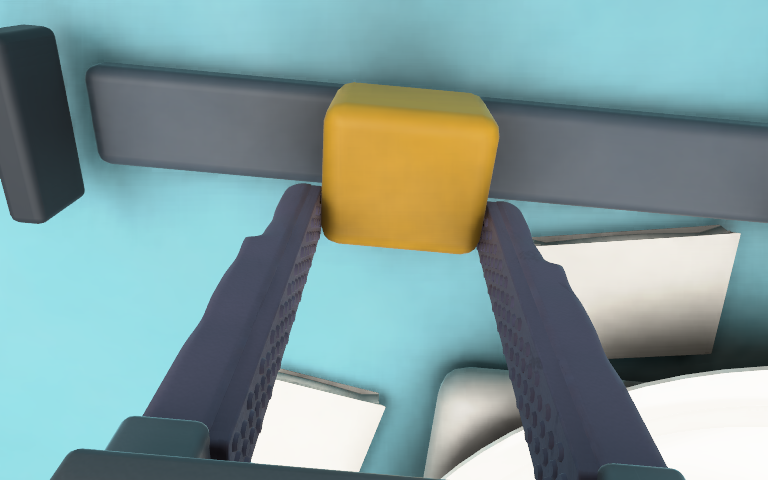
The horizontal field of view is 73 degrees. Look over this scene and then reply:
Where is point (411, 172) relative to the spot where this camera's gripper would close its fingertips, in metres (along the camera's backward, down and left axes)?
(0.020, -0.012, -0.002)

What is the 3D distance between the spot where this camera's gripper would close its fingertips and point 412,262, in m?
0.057

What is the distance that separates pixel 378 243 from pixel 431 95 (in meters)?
0.049

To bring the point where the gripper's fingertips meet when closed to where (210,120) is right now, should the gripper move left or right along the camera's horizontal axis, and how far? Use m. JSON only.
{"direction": "left", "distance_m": 0.067}

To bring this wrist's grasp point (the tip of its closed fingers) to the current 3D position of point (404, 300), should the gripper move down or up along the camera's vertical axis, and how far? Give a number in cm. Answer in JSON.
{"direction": "down", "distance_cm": 3.4}

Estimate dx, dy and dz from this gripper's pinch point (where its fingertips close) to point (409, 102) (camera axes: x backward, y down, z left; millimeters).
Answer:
(17, -32, -2)

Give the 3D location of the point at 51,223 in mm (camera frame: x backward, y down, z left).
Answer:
(-219, -7, 140)

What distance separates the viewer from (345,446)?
0.263 m

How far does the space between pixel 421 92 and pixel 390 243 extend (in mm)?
49

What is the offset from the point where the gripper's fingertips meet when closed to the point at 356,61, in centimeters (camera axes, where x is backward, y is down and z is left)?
(-1.7, -5.6, 1.5)

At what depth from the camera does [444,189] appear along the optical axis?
15.0 centimetres

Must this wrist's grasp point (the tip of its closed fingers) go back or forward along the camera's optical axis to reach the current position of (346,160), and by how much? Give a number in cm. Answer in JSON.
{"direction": "back", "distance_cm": 2.1}

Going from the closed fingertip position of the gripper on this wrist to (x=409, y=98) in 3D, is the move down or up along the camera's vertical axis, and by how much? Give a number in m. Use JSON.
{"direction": "up", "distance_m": 0.035}

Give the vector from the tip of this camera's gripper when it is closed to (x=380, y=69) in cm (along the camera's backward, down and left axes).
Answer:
(-1.8, -5.3, 0.7)

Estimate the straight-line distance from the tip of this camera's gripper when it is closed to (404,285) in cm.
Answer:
6.6

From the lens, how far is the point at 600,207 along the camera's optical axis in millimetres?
196

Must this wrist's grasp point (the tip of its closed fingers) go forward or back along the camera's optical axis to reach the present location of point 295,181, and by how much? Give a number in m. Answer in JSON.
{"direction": "forward", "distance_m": 0.039}

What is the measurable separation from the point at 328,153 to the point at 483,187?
0.149 ft

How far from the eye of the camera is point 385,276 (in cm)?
22.6

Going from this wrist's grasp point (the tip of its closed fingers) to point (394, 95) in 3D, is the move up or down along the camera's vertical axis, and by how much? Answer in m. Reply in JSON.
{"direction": "up", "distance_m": 0.036}
